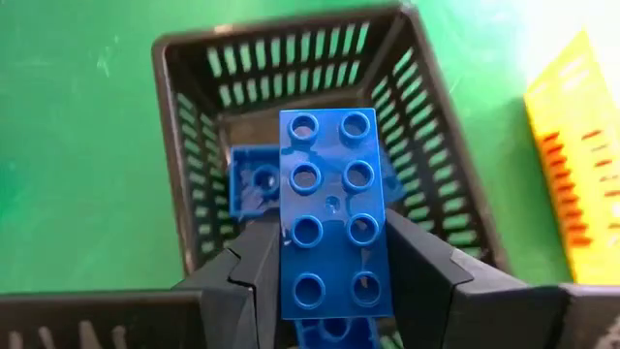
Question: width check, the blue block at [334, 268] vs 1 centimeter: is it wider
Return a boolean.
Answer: true

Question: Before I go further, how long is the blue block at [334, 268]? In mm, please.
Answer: Approximately 62 millimeters.

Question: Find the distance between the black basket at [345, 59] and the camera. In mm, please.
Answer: It's about 154 millimeters away.

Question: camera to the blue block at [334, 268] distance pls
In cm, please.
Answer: Close to 9.0 centimeters.

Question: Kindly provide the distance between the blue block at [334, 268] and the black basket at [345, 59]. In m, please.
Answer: Around 0.105 meters, point to point.

